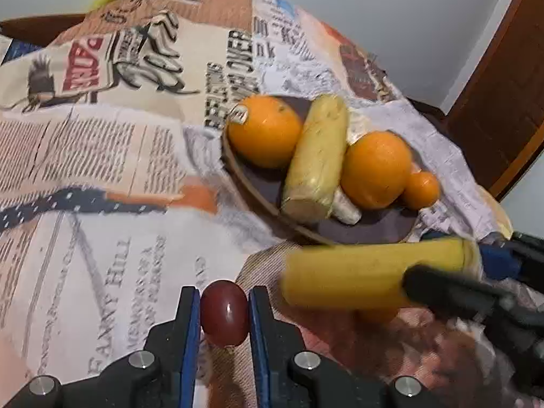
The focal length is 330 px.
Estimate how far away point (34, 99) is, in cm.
26.8
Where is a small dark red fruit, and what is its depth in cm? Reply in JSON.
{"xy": [224, 311], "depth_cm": 11.1}
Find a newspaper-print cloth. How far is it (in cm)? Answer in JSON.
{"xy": [54, 167], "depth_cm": 21.4}
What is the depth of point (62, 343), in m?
0.140
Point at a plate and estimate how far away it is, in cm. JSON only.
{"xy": [264, 197], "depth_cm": 22.9}
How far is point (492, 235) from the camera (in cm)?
32.7
